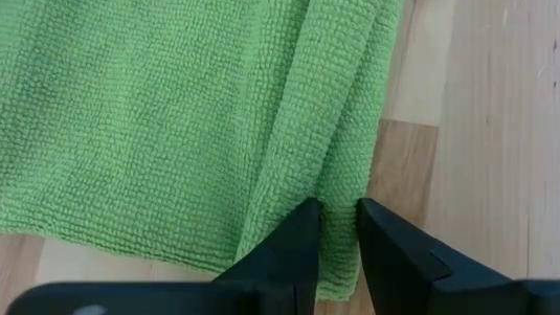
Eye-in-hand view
The z-distance from the camera to pixel <489, 159> is 10.5 centimetres.
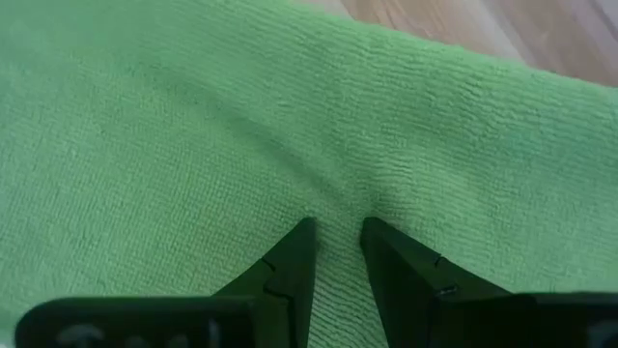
The z-distance from the camera to pixel <407, 195> is 10.5 centimetres.
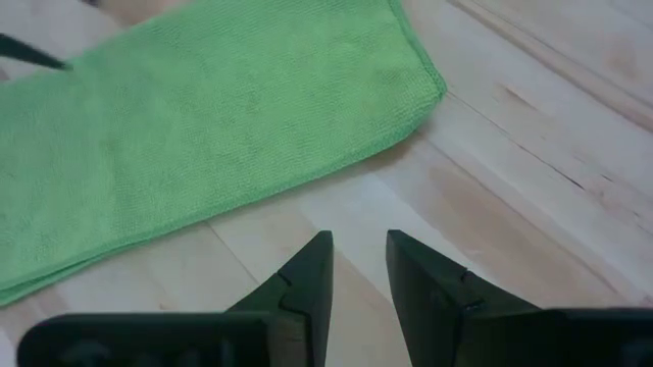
The z-distance from the camera to pixel <378, 28> is 21.0 centimetres.
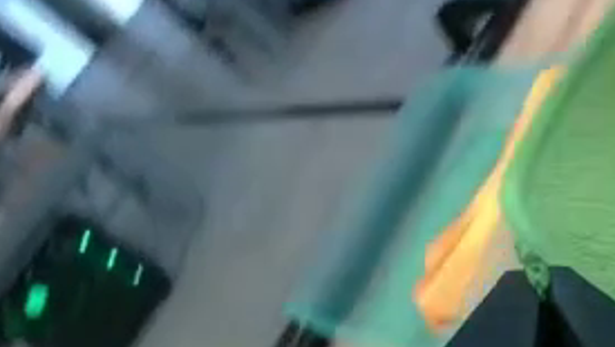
The z-distance from the camera to pixel <256, 258> is 268.4 centimetres.
